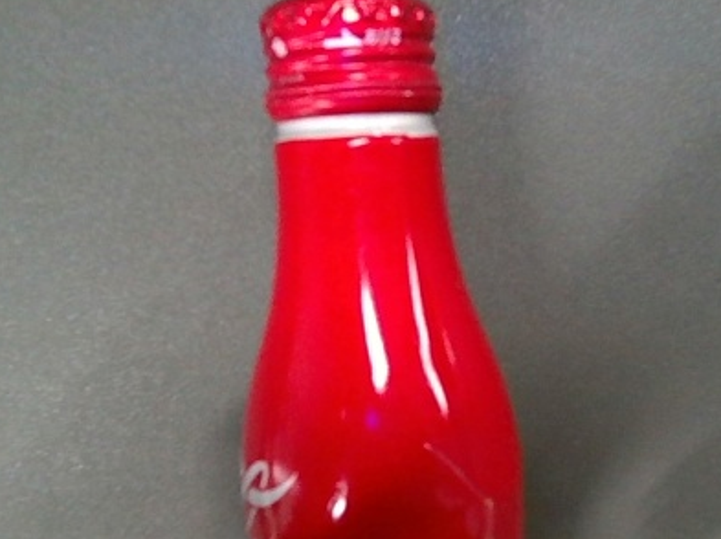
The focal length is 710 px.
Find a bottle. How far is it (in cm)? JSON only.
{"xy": [380, 470], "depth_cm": 11.0}
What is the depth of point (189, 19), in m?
0.132
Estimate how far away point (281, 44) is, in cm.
10.7
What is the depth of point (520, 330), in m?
0.149
